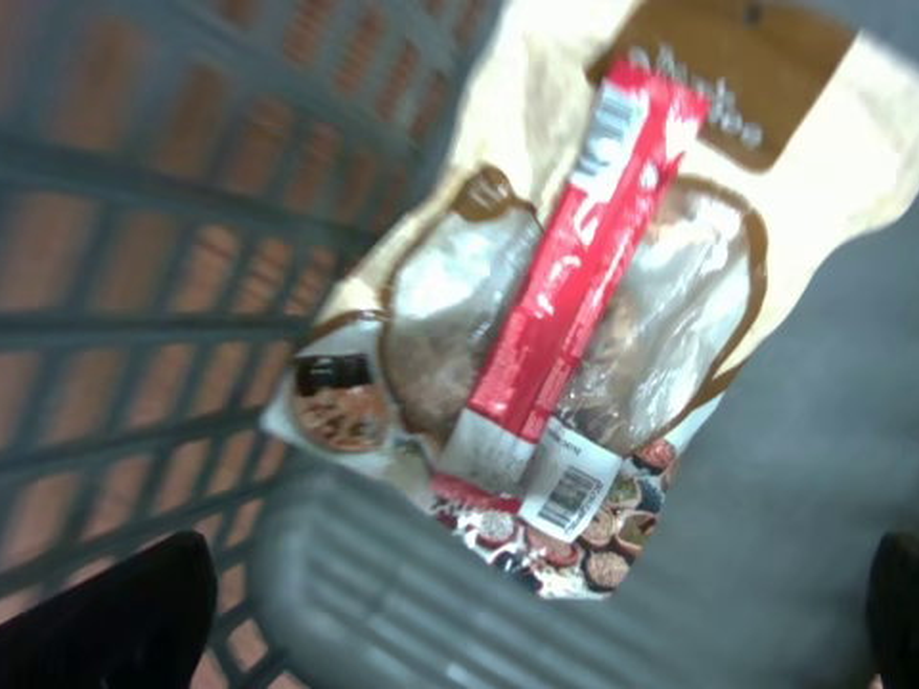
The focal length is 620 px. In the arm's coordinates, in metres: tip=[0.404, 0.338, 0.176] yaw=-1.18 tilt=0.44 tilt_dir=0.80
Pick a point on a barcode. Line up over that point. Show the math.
Barcode: at (577, 488)
Spot straight below the gripper: (594, 424)
Gap right in the picture ≈ -0.006 m
Gap up in the picture ≈ -0.023 m
Picture right, in the arm's axes = (cos(yaw), sin(yaw)) = (cos(-1.18), sin(-1.18)) = (0.381, -0.925)
Picture up, in the arm's axes = (-sin(yaw), cos(yaw)) = (0.925, 0.381)
Move = gap right × picture right + gap up × picture up = -0.006 × (0.381, -0.925) + (-0.023) × (0.925, 0.381) = (-0.024, -0.003) m
Goal = tip + move = (0.404, 0.338) + (-0.024, -0.003) = (0.380, 0.335) m
Distance to move = √((-0.024)² + (-0.003)²) = 0.024 m
Lined up to begin with (within 0.02 m)? 0.024 ≥ 0.02, so no
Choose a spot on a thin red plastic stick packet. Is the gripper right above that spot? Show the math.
Thin red plastic stick packet: at (650, 113)
Spot straight below the gripper: (594, 424)
Gap right in the picture ≈ 0.018 m
Gap up in the picture ≈ 0.103 m
Picture right, in the arm's axes = (cos(yaw), sin(yaw)) = (cos(-1.18), sin(-1.18)) = (0.381, -0.925)
Picture up, in the arm's axes = (-sin(yaw), cos(yaw)) = (0.925, 0.381)
Move = gap right × picture right + gap up × picture up = 0.018 × (0.381, -0.925) + 0.103 × (0.925, 0.381) = (0.102, 0.023) m
Goal = tip + move = (0.404, 0.338) + (0.102, 0.023) = (0.506, 0.361) m
Distance to move = √(0.102² + 0.023²) = 0.105 m
Lined up (within 0.02 m)? 0.105 ≥ 0.02, so no
